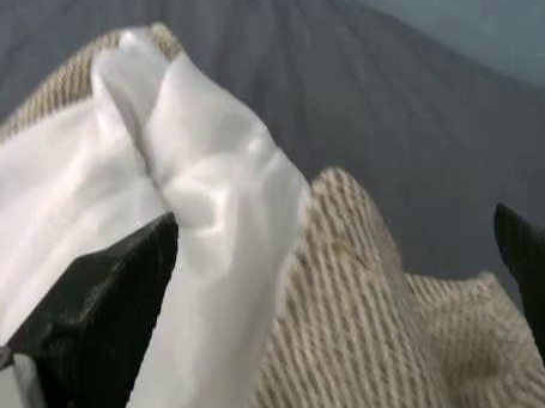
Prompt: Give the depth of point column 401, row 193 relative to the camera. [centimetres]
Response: 30.5 cm

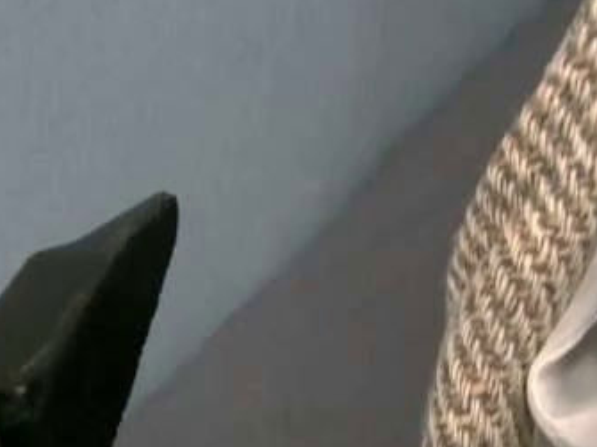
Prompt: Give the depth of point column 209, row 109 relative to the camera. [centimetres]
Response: 40.3 cm

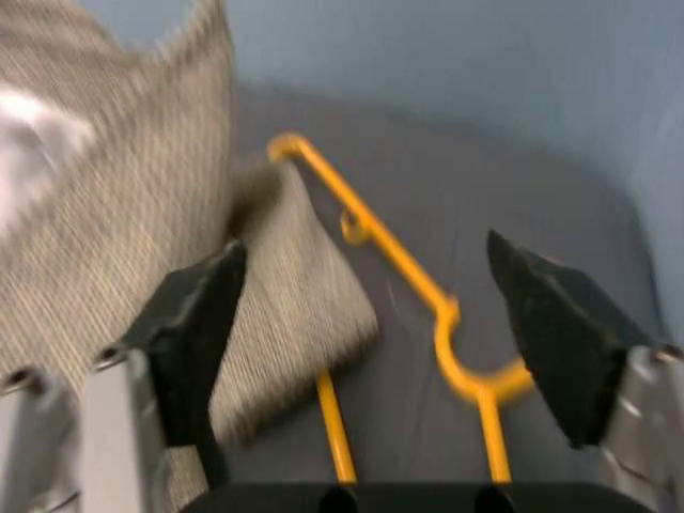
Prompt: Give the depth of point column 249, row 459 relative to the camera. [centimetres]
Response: 23.8 cm

